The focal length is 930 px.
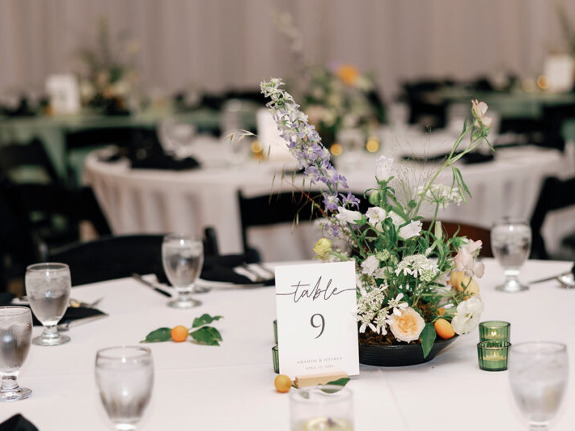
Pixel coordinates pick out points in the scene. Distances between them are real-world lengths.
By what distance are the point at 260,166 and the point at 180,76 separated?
697 cm

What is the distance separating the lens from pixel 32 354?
1.73 m

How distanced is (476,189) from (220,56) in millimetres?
7418

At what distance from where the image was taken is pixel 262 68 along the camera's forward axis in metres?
10.7

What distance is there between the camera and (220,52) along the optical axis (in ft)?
35.3

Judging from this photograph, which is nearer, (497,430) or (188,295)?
(497,430)

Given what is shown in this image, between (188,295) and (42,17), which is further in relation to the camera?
(42,17)

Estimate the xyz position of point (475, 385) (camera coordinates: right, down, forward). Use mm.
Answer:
(298, 270, 1455)

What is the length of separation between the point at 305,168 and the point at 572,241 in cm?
289

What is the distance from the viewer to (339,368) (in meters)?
1.49

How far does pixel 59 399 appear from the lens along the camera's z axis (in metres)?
1.47

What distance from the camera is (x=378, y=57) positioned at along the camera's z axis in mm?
10786

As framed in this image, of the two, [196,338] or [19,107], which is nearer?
[196,338]

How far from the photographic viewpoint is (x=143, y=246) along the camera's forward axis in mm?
2732

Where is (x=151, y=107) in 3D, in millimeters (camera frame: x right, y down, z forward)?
(-1056, -837, 7302)

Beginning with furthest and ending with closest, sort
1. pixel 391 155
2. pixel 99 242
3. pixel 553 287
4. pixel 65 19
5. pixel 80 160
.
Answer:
pixel 65 19 → pixel 80 160 → pixel 99 242 → pixel 553 287 → pixel 391 155

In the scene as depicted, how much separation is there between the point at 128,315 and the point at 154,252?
719 mm

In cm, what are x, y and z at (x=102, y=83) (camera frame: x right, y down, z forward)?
(-132, -94, 670)

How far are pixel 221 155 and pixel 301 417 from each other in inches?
131

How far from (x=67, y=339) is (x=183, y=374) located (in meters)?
0.36

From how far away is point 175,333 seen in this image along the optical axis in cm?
176

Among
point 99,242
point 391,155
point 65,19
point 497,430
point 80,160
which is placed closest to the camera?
point 497,430

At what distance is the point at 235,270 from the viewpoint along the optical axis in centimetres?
241
